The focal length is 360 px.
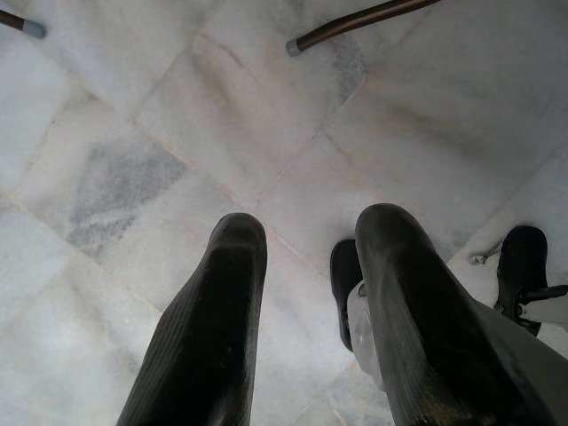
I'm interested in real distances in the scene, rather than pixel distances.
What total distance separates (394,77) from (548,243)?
0.395 m

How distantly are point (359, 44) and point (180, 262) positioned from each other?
0.500 m

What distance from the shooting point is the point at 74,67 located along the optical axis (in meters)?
0.653

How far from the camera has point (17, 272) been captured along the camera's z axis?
0.680 m

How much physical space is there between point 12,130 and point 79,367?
464 millimetres

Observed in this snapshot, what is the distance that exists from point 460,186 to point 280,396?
0.496m

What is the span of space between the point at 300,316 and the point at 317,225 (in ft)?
0.544

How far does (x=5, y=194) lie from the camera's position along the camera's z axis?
67.2 centimetres

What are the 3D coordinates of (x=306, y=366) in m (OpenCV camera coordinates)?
(0.036, 0.276, 0.653)

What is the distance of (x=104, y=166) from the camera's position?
658 millimetres

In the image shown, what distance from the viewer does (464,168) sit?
62.4 centimetres

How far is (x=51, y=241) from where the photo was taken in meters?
0.672

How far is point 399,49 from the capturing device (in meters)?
0.619

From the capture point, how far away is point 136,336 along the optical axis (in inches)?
26.47

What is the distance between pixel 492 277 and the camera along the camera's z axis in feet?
2.079

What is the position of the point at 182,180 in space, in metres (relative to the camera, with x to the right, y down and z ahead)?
(-0.188, -0.062, 0.650)

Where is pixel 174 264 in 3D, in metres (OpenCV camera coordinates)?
(-0.206, 0.090, 0.659)

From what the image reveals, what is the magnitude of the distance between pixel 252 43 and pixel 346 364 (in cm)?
59.5
